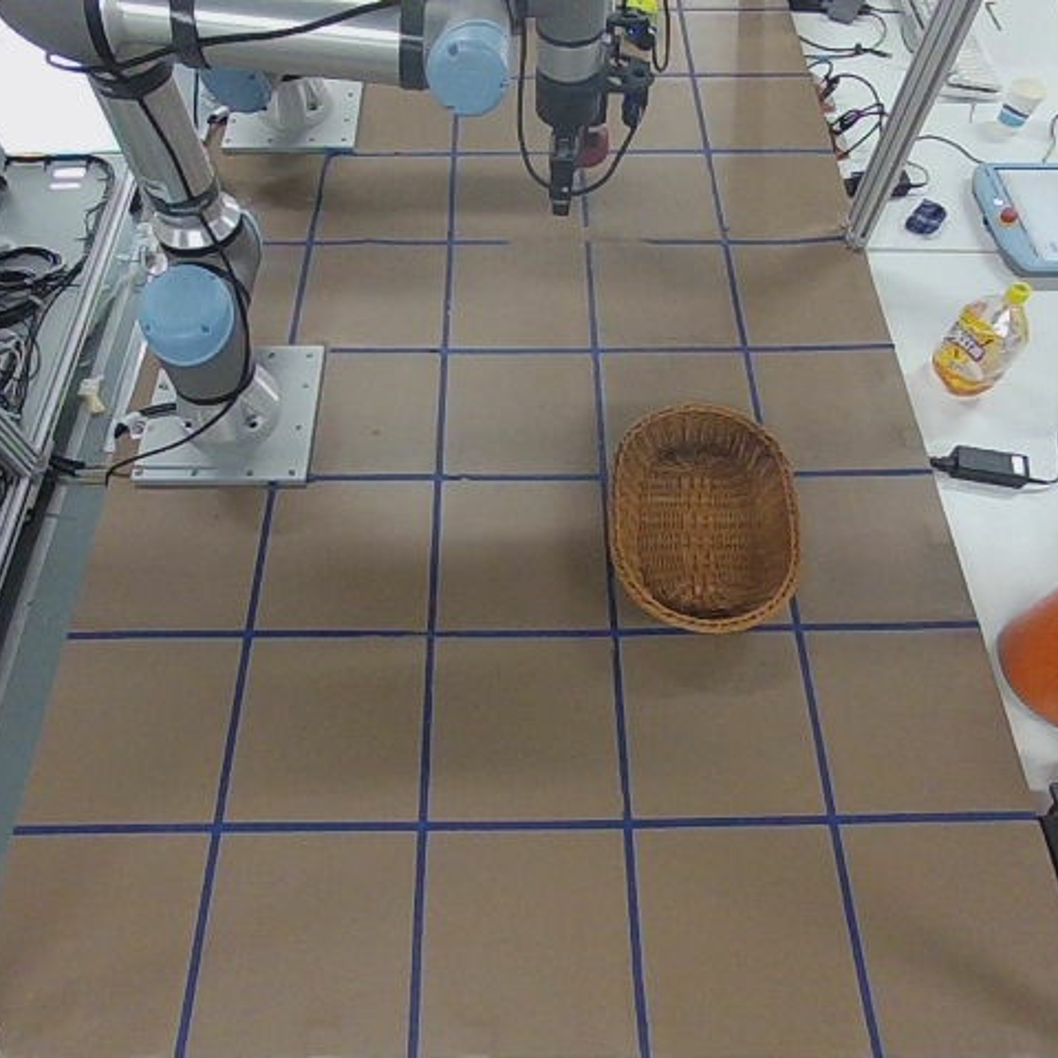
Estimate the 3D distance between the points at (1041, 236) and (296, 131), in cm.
139.8
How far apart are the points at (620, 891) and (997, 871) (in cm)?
42.5
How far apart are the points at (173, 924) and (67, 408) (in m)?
1.647
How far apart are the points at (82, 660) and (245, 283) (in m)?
0.542
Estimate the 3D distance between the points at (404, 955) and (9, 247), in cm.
233.6
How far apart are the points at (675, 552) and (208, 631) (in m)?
0.628
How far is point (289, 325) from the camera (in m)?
1.332
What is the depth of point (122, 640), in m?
1.061
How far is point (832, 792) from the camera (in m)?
0.960
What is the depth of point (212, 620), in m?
1.075
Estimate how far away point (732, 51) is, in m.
1.700
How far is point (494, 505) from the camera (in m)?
1.158
